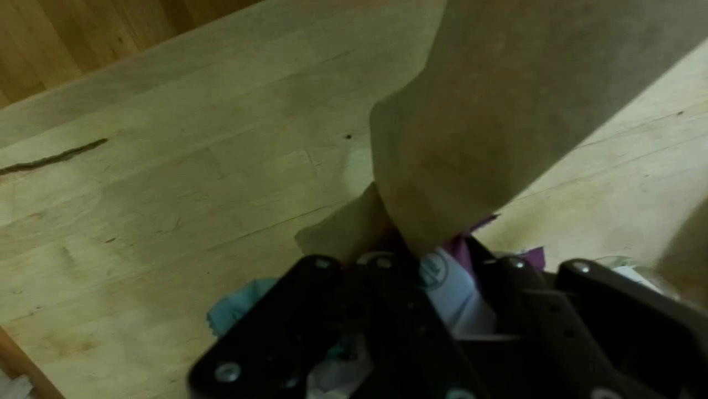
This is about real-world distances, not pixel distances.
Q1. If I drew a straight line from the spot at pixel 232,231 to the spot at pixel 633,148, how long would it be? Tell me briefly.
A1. ~11.6 inches

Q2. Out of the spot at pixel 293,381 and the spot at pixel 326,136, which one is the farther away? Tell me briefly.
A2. The spot at pixel 326,136 sits farther back.

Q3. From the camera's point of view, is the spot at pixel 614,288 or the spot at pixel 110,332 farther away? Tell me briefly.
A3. The spot at pixel 110,332 is further.

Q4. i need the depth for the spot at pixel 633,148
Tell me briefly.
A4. I'd say 11.4 inches.

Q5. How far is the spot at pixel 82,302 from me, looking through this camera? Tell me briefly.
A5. 12.3 inches, roughly.

